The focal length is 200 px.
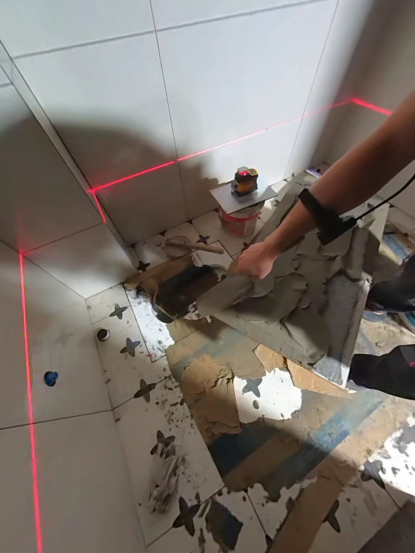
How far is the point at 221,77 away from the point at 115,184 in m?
0.735

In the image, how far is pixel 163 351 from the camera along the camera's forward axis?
90.3 cm

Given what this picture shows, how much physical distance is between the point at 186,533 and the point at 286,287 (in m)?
0.841

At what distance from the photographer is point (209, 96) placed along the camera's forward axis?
3.485 feet

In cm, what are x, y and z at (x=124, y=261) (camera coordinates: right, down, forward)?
(-48.1, -8.6, 113.9)

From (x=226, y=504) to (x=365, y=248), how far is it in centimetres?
98.1

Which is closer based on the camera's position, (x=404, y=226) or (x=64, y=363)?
(x=64, y=363)

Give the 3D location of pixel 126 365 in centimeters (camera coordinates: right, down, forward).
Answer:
(-36.1, 40.1, 87.9)

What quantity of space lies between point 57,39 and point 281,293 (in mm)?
1108

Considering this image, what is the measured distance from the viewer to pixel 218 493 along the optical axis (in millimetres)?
660

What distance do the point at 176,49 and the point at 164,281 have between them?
37.97 inches

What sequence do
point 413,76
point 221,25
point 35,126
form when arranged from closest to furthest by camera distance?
point 35,126
point 221,25
point 413,76

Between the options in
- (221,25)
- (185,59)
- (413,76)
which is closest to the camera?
(221,25)

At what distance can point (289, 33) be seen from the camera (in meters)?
0.830

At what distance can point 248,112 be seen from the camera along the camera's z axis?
1.160 metres

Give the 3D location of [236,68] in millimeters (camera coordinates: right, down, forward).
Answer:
(135, -973, 916)

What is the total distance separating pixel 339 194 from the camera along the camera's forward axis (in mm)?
351

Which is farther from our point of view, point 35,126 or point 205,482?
point 205,482

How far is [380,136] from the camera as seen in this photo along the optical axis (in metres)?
0.294

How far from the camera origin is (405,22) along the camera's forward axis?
1.029 meters

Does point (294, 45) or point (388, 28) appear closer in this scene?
point (294, 45)

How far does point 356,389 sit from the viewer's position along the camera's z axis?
30.45 inches

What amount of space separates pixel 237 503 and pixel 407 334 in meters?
0.959
